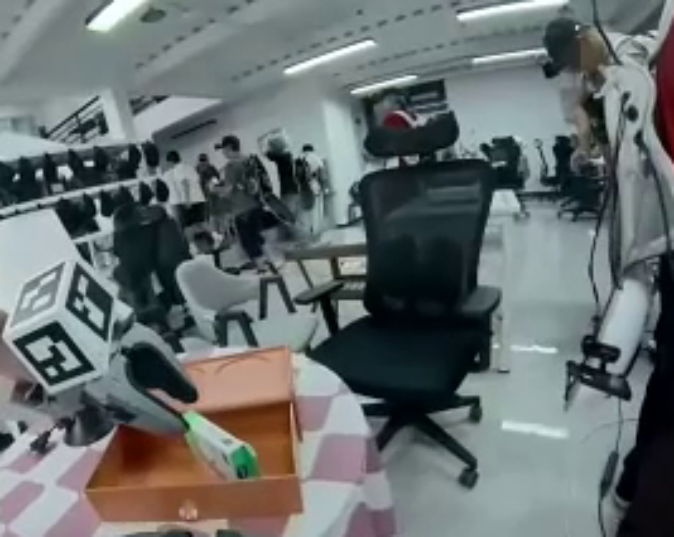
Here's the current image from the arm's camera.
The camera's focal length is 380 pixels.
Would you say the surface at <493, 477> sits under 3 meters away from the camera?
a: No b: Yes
b

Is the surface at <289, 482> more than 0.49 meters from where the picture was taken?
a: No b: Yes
a

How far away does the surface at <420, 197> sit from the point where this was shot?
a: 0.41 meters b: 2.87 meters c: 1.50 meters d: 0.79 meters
c

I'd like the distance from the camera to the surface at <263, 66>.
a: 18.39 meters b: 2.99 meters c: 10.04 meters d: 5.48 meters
d

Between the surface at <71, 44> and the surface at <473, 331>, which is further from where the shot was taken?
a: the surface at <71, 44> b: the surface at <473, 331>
a

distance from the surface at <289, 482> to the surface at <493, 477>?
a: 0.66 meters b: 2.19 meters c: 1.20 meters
c

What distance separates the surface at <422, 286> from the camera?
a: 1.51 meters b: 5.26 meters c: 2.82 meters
a

